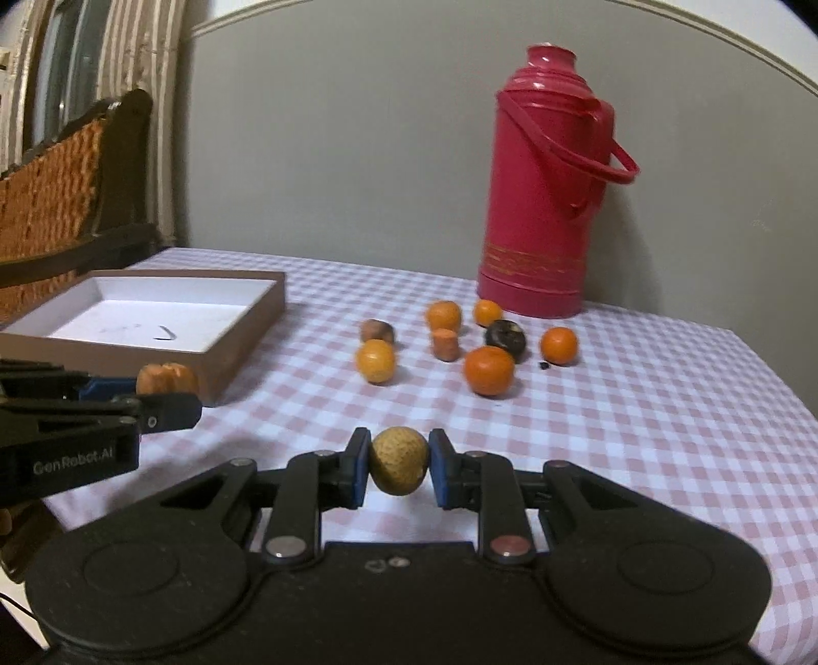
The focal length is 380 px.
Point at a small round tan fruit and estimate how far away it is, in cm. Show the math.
Location: (399, 453)
Edges: (399, 426), (399, 495)
Apparent size = 495 − 426 = 69 px
Actual size ≈ 2.4 cm
Distance = focal length × actual size ÷ apparent size = 380 × 2.4 ÷ 69 = 13.2 cm
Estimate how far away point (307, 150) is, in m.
0.625
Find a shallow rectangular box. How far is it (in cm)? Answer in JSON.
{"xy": [117, 322], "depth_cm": 37.4}
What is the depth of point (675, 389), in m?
0.312
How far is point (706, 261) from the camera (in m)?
0.475
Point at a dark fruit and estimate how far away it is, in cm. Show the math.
Location: (506, 335)
Edges: (488, 326), (526, 348)
Apparent size = √((526 − 488)² + (348 − 326)²) = 44 px
Actual size ≈ 4.1 cm
Distance = focal length × actual size ÷ apparent size = 380 × 4.1 ÷ 44 = 35.4 cm
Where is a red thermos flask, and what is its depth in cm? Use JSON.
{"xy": [555, 144], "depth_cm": 32.6}
